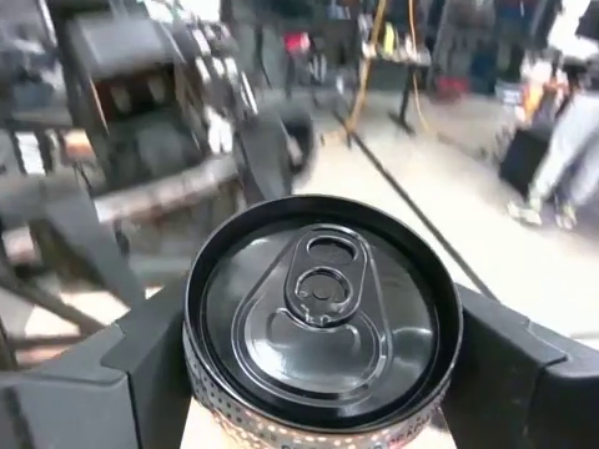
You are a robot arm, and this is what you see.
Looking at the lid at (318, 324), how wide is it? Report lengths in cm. 5 centimetres.
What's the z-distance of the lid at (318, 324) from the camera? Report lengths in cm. 8 centimetres.
